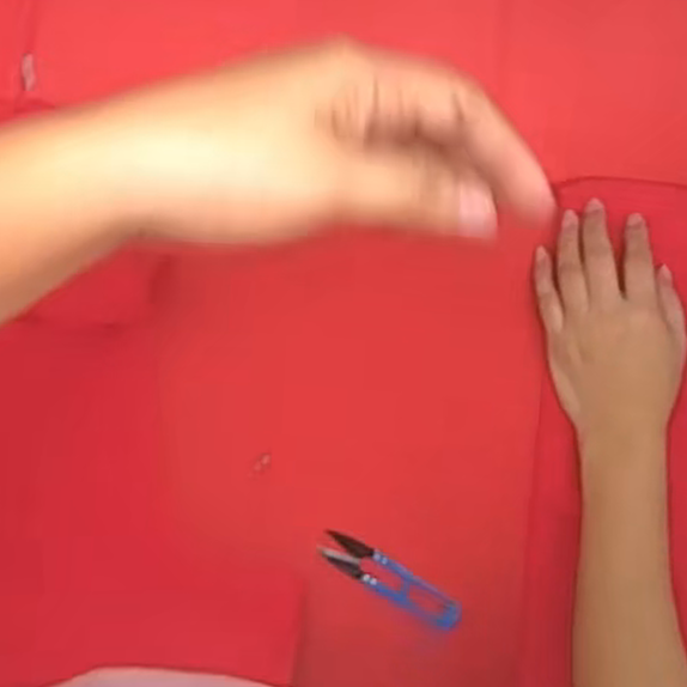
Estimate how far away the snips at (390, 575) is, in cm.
63.8
